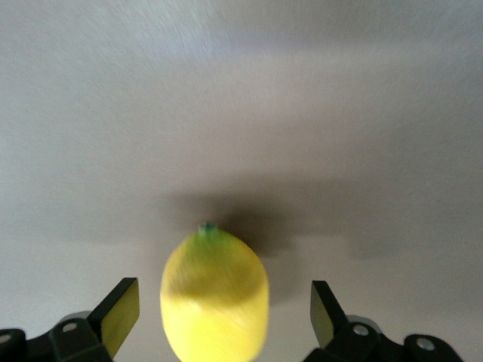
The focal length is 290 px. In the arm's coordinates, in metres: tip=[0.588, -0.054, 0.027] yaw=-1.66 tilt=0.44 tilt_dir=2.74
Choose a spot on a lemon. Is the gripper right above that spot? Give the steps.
Lemon: at (213, 298)
Going straight down, the gripper lands at: (225, 294)
Error right in the picture ≈ -0.001 m
Error up in the picture ≈ 0.020 m
Picture right, in the arm's axes = (cos(yaw), sin(yaw)) = (cos(-1.66), sin(-1.66)) = (-0.089, -0.996)
Picture up, in the arm's axes = (-sin(yaw), cos(yaw)) = (0.996, -0.089)
Move = error right * picture right + error up * picture up = -0.001 * (-0.089, -0.996) + 0.020 * (0.996, -0.089) = (0.020, -0.001) m
Target = tip + move = (0.588, -0.054) + (0.020, -0.001) = (0.608, -0.055) m
Distance to move = sqrt(0.020^2 + (-0.001)^2) = 0.02002 m
Lined up (within 0.02 m)? 0.02002 >= 0.02, so no
